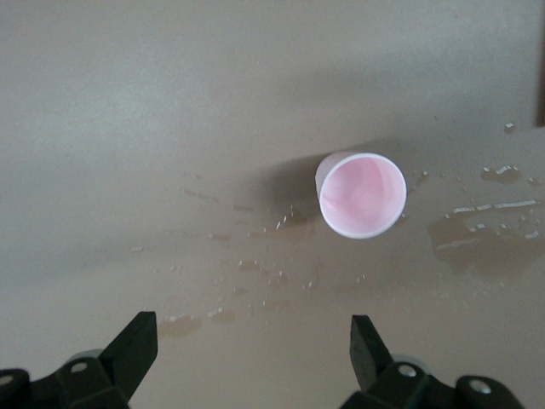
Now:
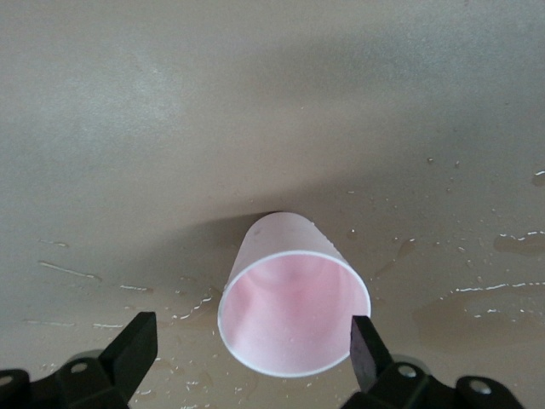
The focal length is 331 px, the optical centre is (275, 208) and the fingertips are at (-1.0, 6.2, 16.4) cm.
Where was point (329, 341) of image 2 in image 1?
[378, 220]
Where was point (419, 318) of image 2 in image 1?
[432, 231]
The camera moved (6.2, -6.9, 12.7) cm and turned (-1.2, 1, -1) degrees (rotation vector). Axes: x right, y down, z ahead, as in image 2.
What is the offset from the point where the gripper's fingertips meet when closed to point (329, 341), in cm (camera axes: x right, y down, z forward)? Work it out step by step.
Match in image 1: (378, 220)
Lens distortion: small
Corrected for the turn = (378, 220) rotated by (1.2, -1, 1) degrees = (371, 215)
Shift in y = 215 - 341 = -126 px
Pixels from centre = 215 - 208 = 7 px
Depth = (focal length * move down - pixels from centre * move ahead) / shift = (331 * (-6.9) - 7 * 12.7) / (-126) = (-2283.9 - 88.9) / (-126) = -2372.8 / (-126) = 18.8 cm
Right of the camera = (x - centre x) * depth / focal length = (329 - 275) * 18.8 / 331 = 3.1 cm
Down from the camera = (y - centre y) * depth / focal length = (341 - 208) * 18.8 / 331 = 7.6 cm
From the fingertips = (right, down, depth) - fingertips = (3.1, 7.6, 18.8) - (-1.0, 6.2, 16.4) = (4.1, 1.4, 2.4) cm
Between the fingers? no
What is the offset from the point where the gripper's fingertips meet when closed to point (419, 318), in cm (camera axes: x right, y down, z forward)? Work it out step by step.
Match in image 1: (432, 231)
Lens distortion: small
Corrected for the turn = (432, 231) rotated by (1.2, -1, 1) degrees = (424, 227)
Shift in y = 227 - 318 = -91 px
Pixels from centre = 227 - 208 = 19 px
Depth = (focal length * move down - pixels from centre * move ahead) / shift = (331 * (-6.9) - 19 * 12.7) / (-91) = (-2283.9 - 241.3) / (-91) = -2525.2 / (-91) = 27.7 cm
Right of the camera ≈ 12.2 cm
Down from the camera ≈ 9.3 cm
From the fingertips = (right, down, depth) - fingertips = (12.2, 9.3, 27.7) - (-1.0, 6.2, 16.4) = (13.2, 3.1, 11.3) cm
Between the fingers? no
